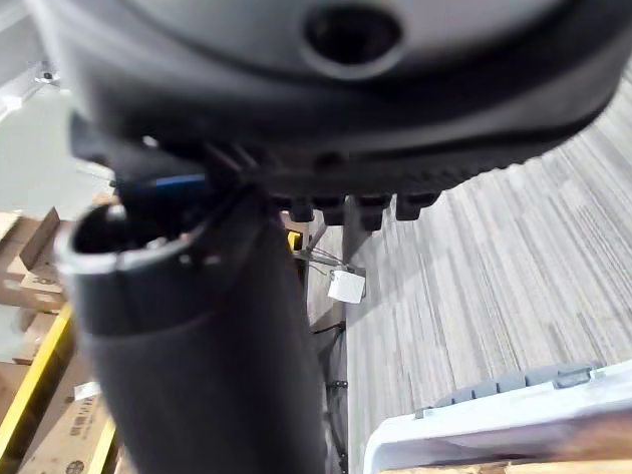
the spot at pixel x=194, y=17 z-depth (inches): 1.7
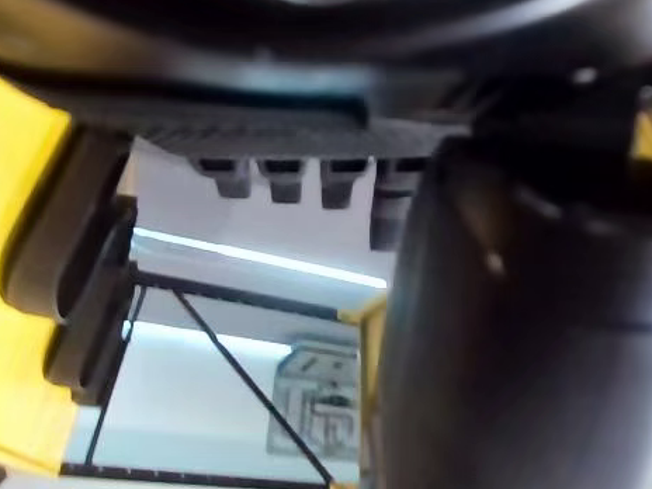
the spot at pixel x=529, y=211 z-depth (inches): 1.8
